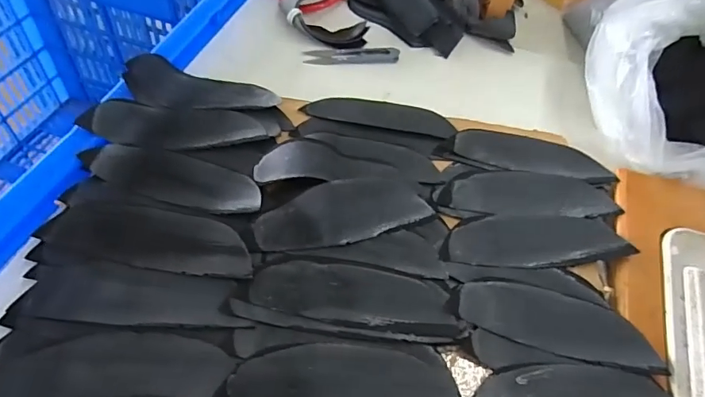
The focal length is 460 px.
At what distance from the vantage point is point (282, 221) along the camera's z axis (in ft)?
1.10

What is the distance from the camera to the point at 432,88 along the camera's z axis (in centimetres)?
47.5

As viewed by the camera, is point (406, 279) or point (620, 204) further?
point (620, 204)

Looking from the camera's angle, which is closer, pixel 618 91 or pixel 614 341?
pixel 614 341

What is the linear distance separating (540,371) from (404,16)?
39.5 cm

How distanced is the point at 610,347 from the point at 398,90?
0.29 metres

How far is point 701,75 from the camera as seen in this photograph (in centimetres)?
46.3

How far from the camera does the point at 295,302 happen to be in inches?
11.92

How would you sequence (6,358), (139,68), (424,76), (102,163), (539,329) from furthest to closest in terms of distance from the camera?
(424,76) → (139,68) → (102,163) → (539,329) → (6,358)

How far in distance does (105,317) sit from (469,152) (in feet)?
1.00

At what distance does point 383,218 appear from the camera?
1.145ft

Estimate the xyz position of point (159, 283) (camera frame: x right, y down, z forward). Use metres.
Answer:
(-0.128, 0.056, 0.303)

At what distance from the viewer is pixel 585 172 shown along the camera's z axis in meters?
0.40

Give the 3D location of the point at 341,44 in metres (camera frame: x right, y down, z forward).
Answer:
(-0.012, -0.171, 0.504)

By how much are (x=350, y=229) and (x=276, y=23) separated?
1.007 ft

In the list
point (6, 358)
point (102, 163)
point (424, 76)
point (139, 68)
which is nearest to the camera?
point (6, 358)

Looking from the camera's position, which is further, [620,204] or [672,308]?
[620,204]

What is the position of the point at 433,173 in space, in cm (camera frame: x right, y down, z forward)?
(6.9, -2.1, 38.7)

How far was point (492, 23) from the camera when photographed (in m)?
0.55

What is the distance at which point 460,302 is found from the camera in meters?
0.32

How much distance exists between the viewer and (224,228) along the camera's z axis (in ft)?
1.09

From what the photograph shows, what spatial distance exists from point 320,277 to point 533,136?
252mm

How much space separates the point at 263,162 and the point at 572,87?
357 mm
